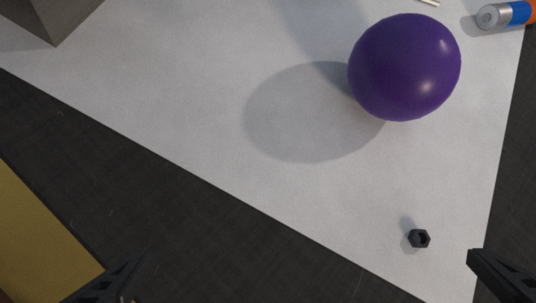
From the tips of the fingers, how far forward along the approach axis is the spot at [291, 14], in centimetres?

13.5 cm

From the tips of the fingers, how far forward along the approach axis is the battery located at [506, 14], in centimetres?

17.2 cm

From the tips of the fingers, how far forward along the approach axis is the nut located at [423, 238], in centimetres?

7.7 cm

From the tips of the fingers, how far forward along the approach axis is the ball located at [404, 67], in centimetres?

7.1 cm

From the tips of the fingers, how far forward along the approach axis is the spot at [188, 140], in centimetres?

7.2 cm

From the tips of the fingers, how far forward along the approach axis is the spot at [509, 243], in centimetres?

9.4 cm

